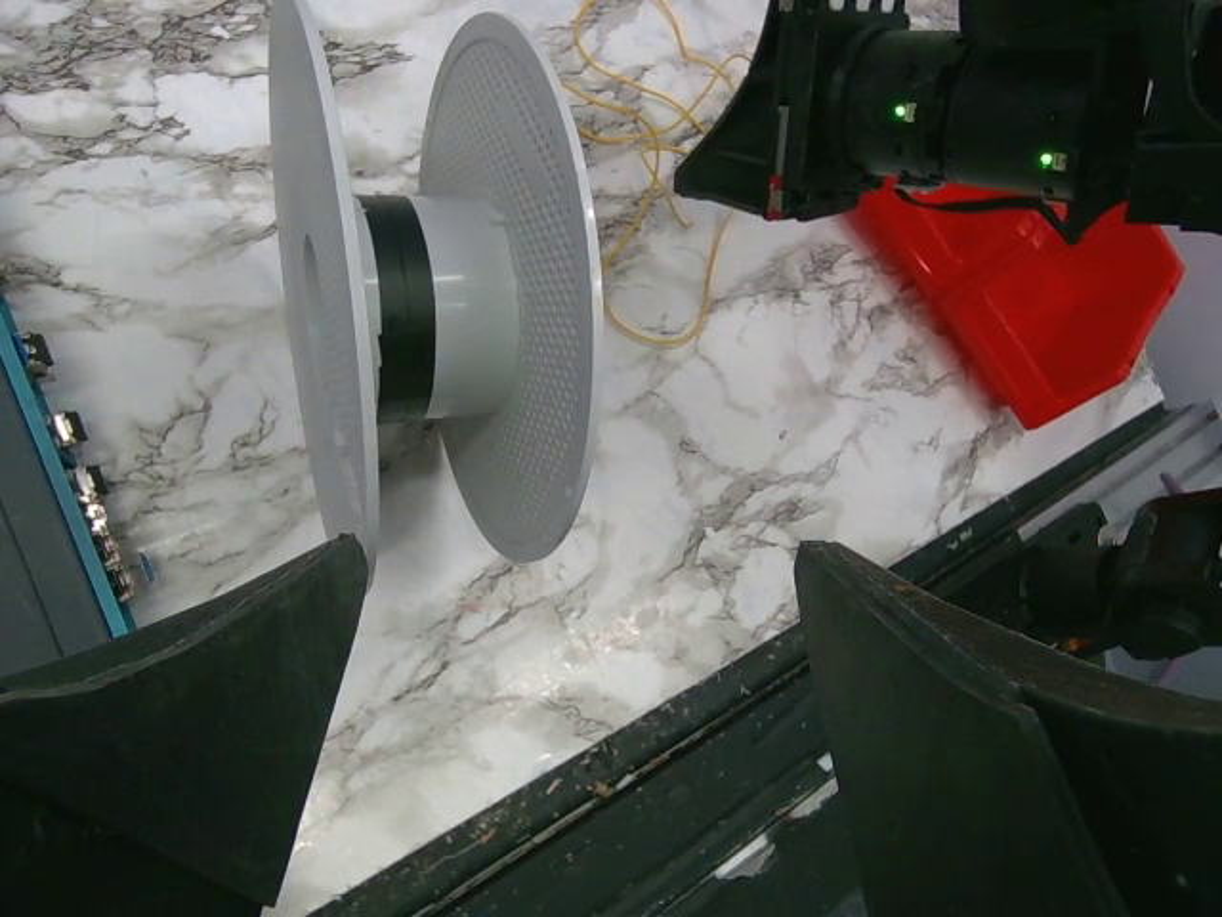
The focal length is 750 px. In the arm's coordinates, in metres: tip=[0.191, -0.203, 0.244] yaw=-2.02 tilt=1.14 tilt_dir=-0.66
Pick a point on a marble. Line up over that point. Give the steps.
Marble: pixel (821, 415)
Going straight down, the gripper lands at: (396, 604)
Offset right in the picture ≈ 0.261 m
Offset up in the picture ≈ 0.125 m
Picture right, in the arm's axes = (cos(yaw), sin(yaw)) = (cos(-2.02), sin(-2.02)) = (-0.434, -0.901)
Picture up, in the arm's axes = (-sin(yaw), cos(yaw)) = (0.901, -0.434)
Move = offset right × picture right + offset up × picture up = 0.261 × (-0.434, -0.901) + 0.125 × (0.901, -0.434) = (-0.001, -0.289) m
Target = tip + move = (0.191, -0.203) + (-0.001, -0.289) = (0.190, -0.492) m
Length of the move = √((-0.001)² + (-0.289)²) = 0.289 m
Lined up already (within 0.02 m)? 0.289 ≥ 0.02, so no
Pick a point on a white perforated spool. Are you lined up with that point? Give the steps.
White perforated spool: pixel (503, 144)
Going straight down, the gripper lands at: (396, 604)
Offset right in the picture ≈ 0.001 m
Offset up in the picture ≈ 0.145 m
Picture right, in the arm's axes = (cos(yaw), sin(yaw)) = (cos(-2.02), sin(-2.02)) = (-0.434, -0.901)
Picture up, in the arm's axes = (-sin(yaw), cos(yaw)) = (0.901, -0.434)
Move = offset right × picture right + offset up × picture up = 0.001 × (-0.434, -0.901) + 0.145 × (0.901, -0.434) = (0.130, -0.064) m
Target = tip + move = (0.191, -0.203) + (0.130, -0.064) = (0.321, -0.267) m
Length of the move = √(0.130² + (-0.064)²) = 0.145 m
Lined up (within 0.02 m)? 0.145 ≥ 0.02, so no
